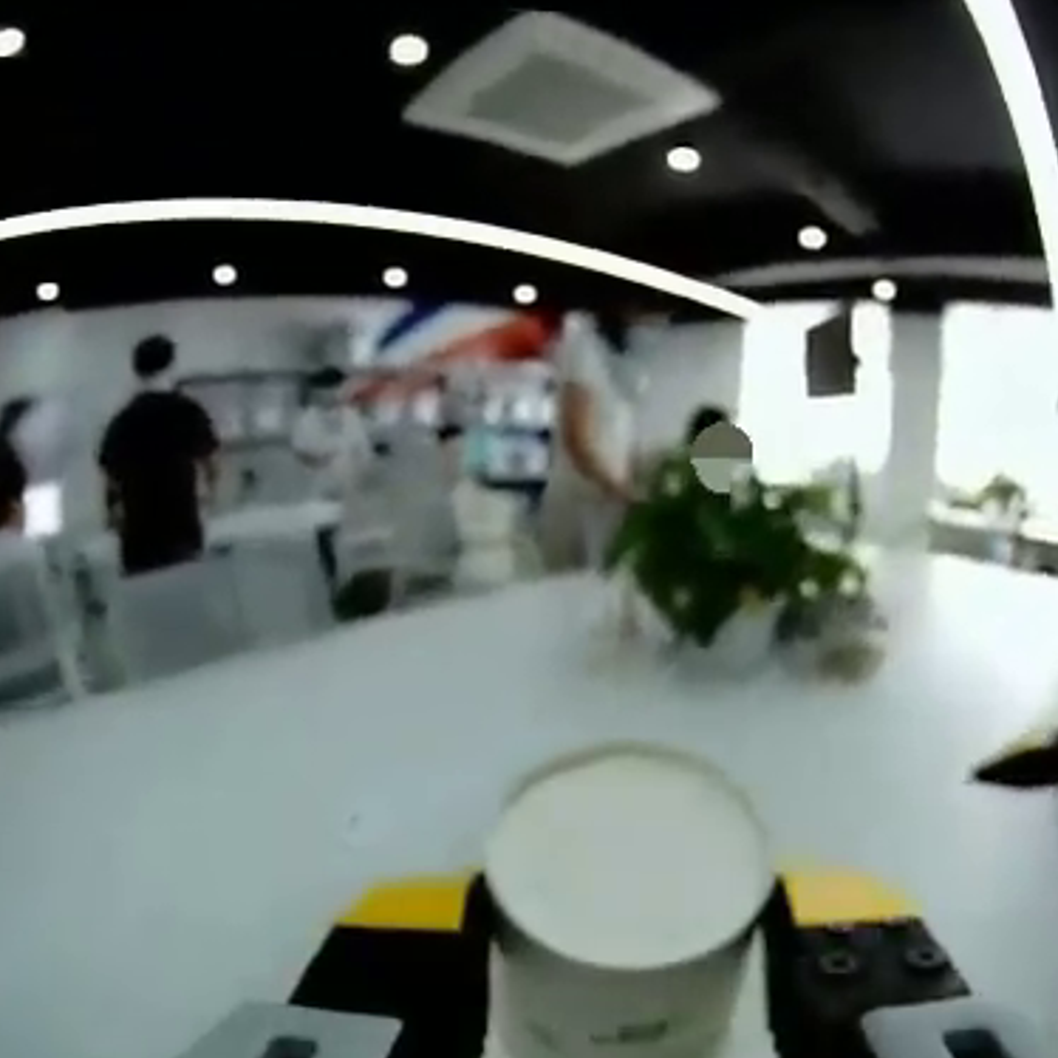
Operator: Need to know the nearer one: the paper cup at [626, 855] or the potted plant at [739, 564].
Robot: The paper cup, I think.
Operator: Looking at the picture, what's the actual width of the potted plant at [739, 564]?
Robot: Around 33.1 centimeters across.
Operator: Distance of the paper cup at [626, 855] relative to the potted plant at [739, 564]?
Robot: That's roughly 74.2 centimeters.
